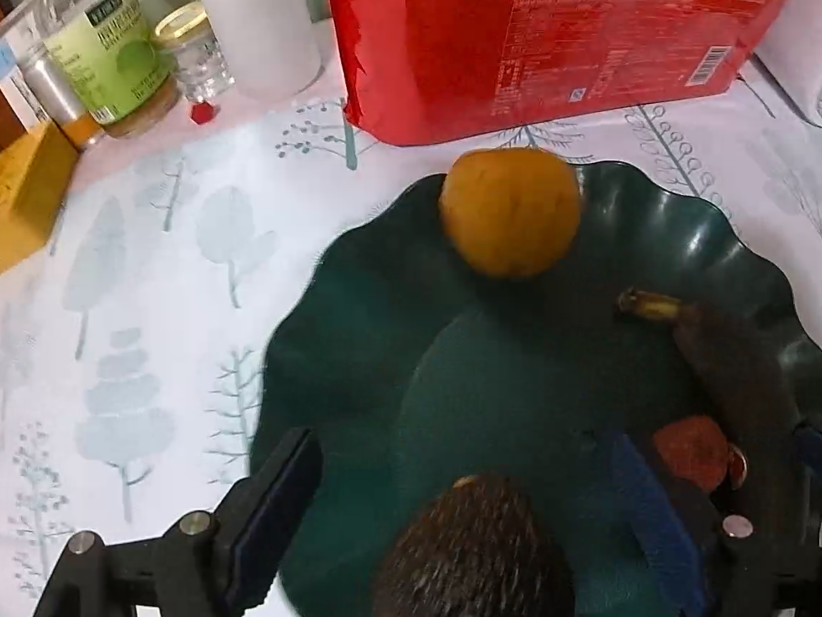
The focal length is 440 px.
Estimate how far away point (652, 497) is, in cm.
8.5
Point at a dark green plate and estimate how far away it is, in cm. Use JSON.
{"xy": [426, 372], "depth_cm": 17.0}
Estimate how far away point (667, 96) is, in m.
0.236
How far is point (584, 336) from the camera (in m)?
0.174
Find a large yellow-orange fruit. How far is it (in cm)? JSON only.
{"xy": [509, 204], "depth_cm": 14.2}
